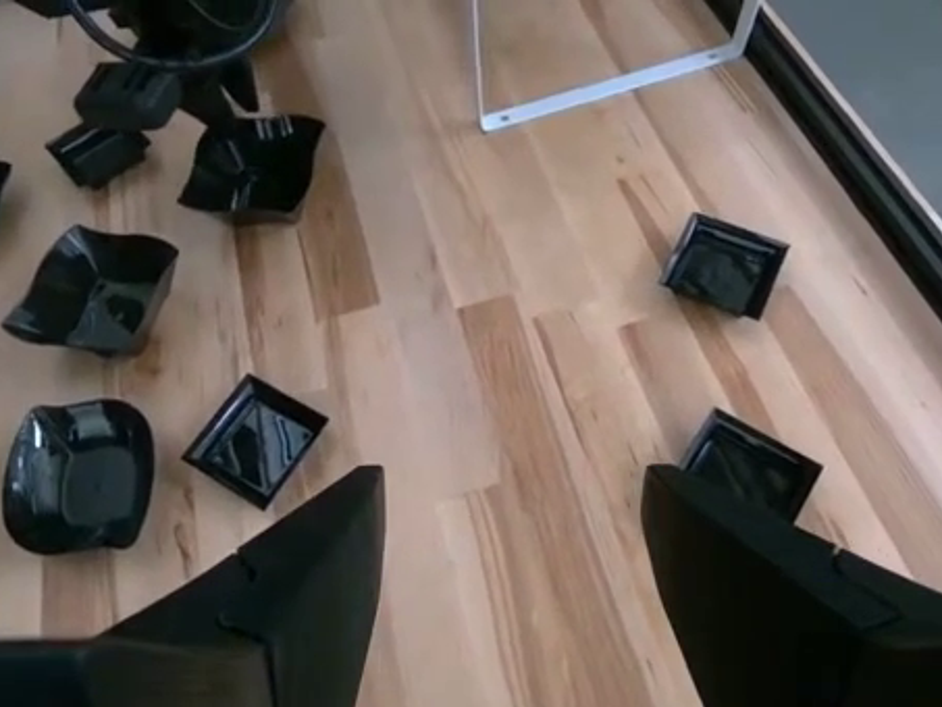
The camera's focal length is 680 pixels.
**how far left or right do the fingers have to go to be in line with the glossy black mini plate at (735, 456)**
Right: 13.6 centimeters

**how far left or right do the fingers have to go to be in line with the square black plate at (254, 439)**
Left: 12.9 centimeters

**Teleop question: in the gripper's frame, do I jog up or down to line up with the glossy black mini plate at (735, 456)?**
Down

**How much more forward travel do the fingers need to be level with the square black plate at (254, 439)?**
25.2 centimeters

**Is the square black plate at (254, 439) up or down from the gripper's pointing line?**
Down

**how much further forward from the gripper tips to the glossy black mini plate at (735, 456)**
22.6 centimeters

